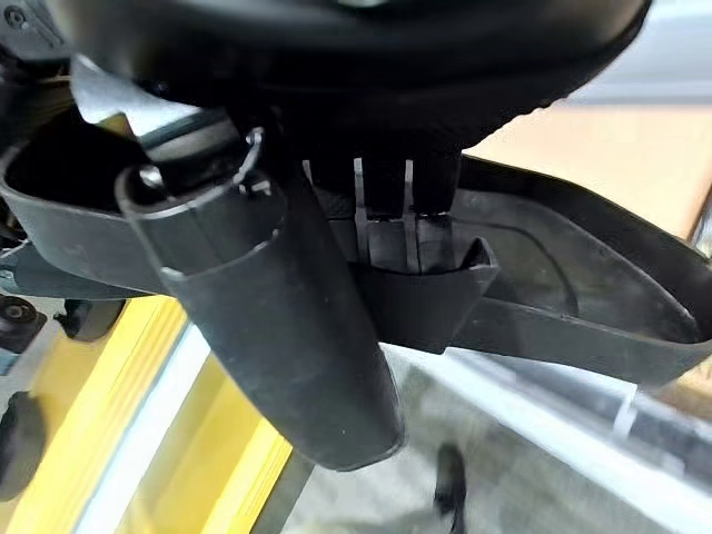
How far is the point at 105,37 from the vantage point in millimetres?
44

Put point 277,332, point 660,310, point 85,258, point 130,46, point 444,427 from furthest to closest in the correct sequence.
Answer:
point 444,427
point 660,310
point 85,258
point 277,332
point 130,46

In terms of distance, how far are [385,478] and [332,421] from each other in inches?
34.41

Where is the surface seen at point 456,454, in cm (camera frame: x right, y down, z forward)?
(22.9, 40.1, 75.1)

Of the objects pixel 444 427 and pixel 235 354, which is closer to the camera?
pixel 235 354

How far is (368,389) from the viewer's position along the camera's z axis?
8.2 cm

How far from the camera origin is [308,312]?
0.067 meters

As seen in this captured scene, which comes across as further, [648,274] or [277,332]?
[648,274]

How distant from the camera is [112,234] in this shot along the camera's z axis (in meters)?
0.086

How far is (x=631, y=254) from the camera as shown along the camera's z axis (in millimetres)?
191

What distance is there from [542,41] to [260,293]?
5.7cm

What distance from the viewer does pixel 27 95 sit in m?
0.134

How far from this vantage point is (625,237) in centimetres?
19.3

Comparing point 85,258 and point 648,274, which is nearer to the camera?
point 85,258

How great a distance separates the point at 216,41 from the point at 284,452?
787 mm

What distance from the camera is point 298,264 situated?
6.3cm

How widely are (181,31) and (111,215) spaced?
0.191 feet

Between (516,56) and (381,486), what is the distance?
3.110 feet

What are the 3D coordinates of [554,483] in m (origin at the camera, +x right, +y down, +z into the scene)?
(0.390, 0.405, 0.650)

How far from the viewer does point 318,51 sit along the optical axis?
0.045m

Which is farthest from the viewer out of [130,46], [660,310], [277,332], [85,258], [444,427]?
[444,427]

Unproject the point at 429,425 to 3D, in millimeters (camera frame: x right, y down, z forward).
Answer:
(183, 362, 808)

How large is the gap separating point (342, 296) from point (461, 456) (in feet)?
2.679
